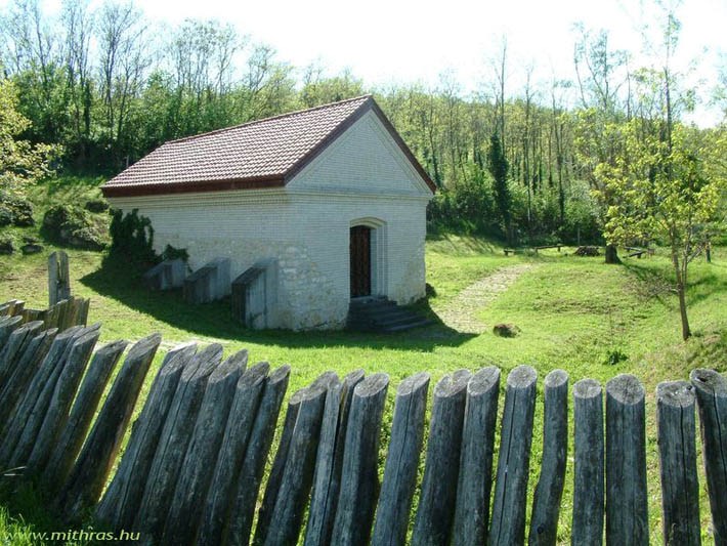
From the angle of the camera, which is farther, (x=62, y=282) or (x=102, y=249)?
(x=102, y=249)

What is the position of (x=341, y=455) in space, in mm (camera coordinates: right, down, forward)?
(-121, 1005, 3240)

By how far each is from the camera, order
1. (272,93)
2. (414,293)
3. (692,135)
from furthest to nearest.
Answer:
(272,93)
(692,135)
(414,293)

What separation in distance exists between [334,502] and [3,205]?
58.5ft

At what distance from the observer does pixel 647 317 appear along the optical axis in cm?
1736

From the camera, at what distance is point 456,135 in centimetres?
5450

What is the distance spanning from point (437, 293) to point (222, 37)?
30721 millimetres

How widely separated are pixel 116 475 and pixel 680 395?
322 cm

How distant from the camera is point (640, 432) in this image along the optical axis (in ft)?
9.05

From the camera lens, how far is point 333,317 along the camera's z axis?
1595 centimetres

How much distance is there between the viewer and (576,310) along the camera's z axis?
58.8ft

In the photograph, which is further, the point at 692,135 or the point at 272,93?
the point at 272,93

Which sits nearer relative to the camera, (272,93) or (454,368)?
(454,368)

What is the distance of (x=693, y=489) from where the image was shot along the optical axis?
270cm

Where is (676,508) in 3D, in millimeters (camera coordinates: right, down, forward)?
(1441, 1085, 2707)

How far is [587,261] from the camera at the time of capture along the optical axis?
88.8ft

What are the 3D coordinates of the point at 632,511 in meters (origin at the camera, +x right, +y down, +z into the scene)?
(1.27, 1.13, 2.78)

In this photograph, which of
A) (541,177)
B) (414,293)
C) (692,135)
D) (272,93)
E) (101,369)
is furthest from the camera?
(541,177)

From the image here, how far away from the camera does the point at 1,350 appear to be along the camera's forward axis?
461 cm

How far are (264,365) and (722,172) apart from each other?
24.5 metres

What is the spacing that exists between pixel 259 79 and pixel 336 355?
1558 inches

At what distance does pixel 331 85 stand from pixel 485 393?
159ft

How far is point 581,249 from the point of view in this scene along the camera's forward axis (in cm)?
3156
